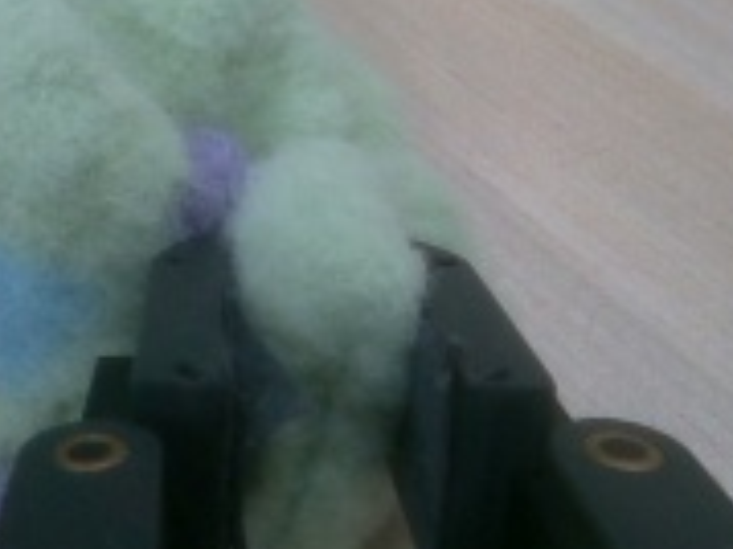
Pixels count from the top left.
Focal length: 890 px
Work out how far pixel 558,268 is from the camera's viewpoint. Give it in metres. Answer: 0.133 metres
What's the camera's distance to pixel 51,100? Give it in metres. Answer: 0.084 metres
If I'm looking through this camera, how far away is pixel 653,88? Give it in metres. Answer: 0.142 metres
